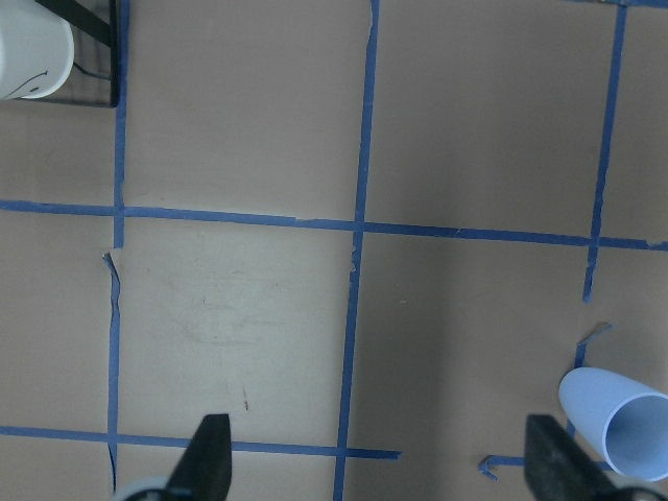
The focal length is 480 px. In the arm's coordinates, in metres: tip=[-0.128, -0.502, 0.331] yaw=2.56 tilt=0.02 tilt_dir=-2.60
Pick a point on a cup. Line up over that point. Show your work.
Cup: at (603, 401)
Spot straight below the gripper: (346, 280)
Error right in the image ≈ 0.226 m
Error up in the image ≈ -0.102 m
Image right, in the arm's axes = (cos(yaw), sin(yaw)) = (cos(2.56), sin(2.56)) = (-0.836, 0.549)
Image up, in the arm's axes = (-sin(yaw), cos(yaw)) = (-0.549, -0.836)
Move = error right × image right + error up × image up = 0.226 × (-0.836, 0.549) + (-0.102) × (-0.549, -0.836) = (-0.133, 0.209) m
New position = tip + move = (-0.128, -0.502) + (-0.133, 0.209) = (-0.261, -0.293) m
Length of the move = √((-0.133)² + 0.209²) = 0.248 m
Lined up to begin with (within 0.02 m)? 0.248 ≥ 0.02, so no
